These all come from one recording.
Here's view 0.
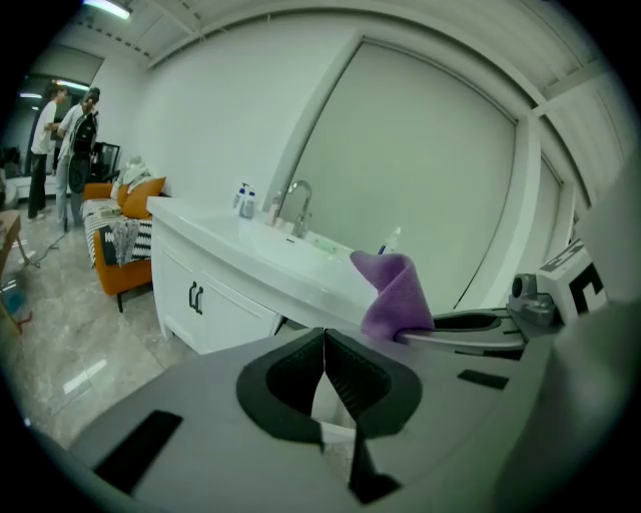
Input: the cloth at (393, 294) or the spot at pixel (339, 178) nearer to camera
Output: The cloth at (393, 294)
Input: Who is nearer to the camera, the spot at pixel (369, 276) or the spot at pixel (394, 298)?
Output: The spot at pixel (394, 298)
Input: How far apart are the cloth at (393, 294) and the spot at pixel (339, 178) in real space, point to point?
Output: 0.906 m
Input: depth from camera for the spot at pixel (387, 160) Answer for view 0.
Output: 0.807 m
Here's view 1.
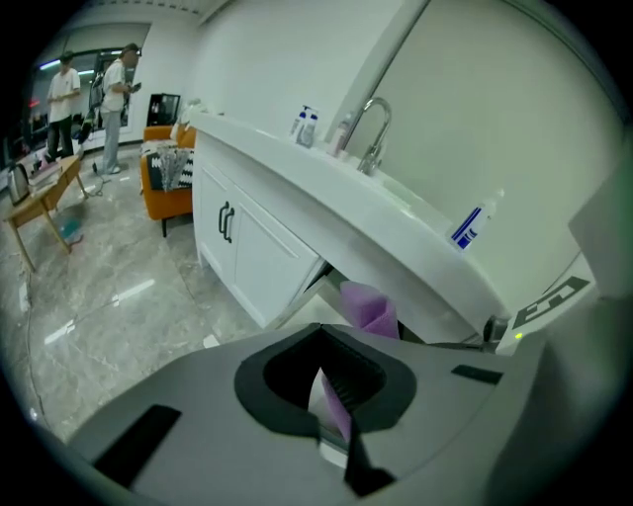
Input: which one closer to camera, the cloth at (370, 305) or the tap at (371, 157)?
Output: The cloth
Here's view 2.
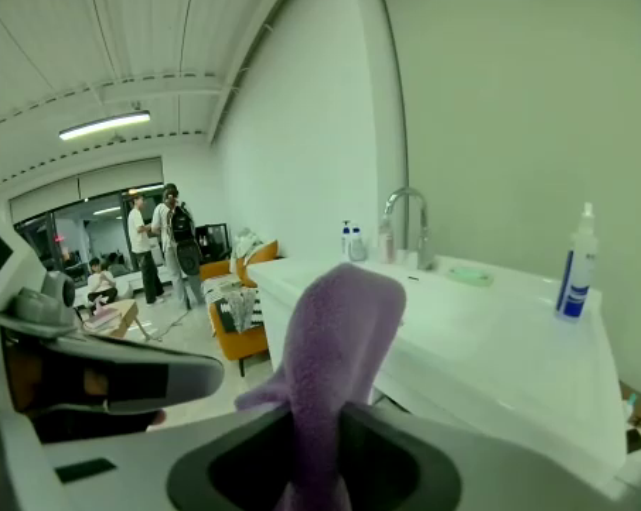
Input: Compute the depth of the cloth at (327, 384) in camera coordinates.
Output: 0.086 m
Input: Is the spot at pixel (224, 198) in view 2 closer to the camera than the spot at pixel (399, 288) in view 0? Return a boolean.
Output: False
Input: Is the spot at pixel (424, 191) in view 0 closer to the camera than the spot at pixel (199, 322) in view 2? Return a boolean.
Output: True
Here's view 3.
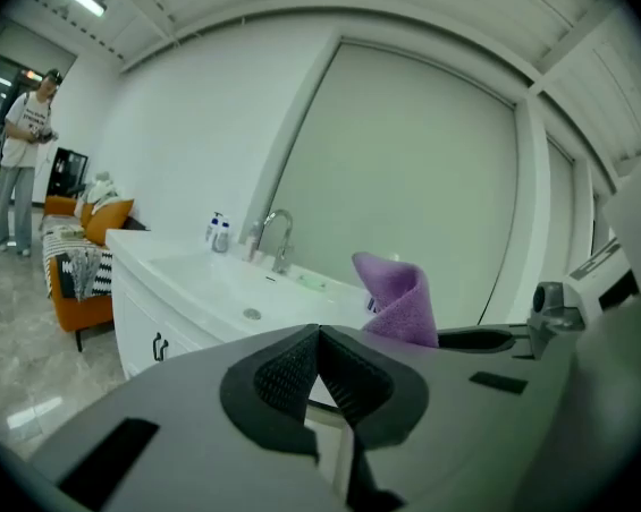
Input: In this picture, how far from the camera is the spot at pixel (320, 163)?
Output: 0.890 m
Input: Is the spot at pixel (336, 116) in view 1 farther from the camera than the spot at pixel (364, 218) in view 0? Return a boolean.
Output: False
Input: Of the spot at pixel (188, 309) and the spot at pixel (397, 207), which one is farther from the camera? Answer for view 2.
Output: The spot at pixel (188, 309)
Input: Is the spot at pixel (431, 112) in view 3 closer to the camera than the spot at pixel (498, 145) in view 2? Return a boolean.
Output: False
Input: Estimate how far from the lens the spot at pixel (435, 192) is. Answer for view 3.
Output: 0.828 m
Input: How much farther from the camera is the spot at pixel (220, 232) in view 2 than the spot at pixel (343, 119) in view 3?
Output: 2.782 m
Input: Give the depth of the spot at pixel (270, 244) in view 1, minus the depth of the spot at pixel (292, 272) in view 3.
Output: -0.402 m
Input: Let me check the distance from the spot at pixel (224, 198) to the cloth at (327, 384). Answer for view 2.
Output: 3.948 m
